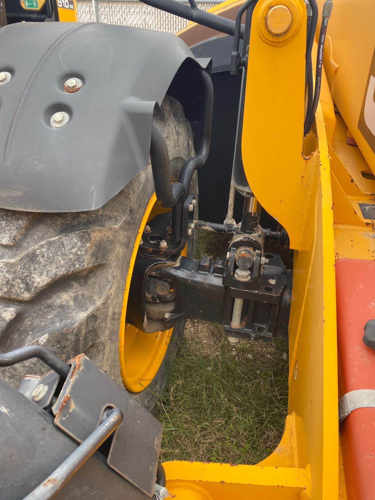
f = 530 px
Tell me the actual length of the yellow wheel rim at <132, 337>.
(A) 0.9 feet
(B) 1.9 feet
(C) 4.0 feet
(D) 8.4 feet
(B)
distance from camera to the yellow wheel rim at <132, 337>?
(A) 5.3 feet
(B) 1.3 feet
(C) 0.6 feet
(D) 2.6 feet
(A)
